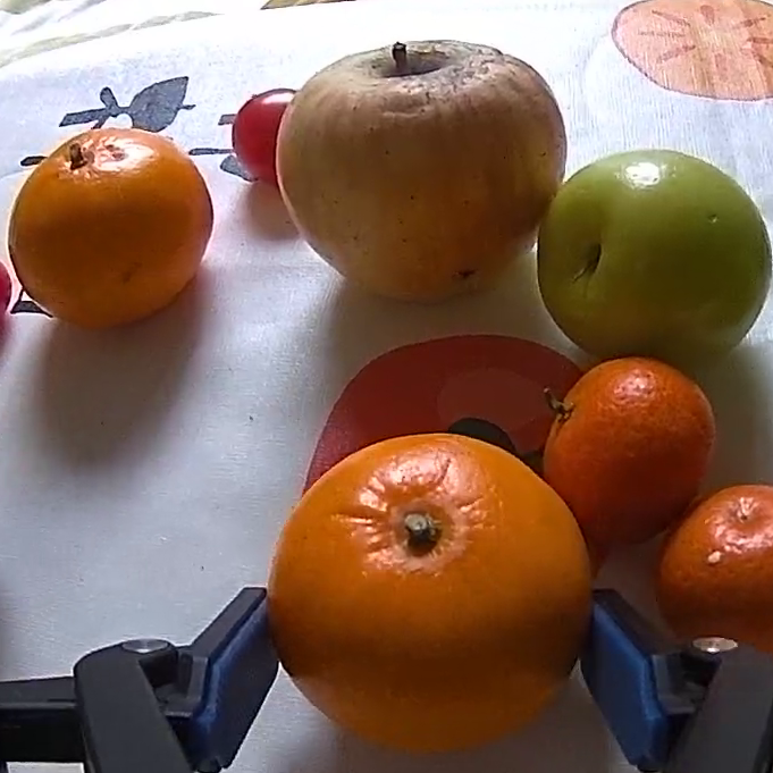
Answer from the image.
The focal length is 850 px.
Q1. Would you say the orange at 433,586 is wider than 100 millimeters? (yes/no)
A1. No

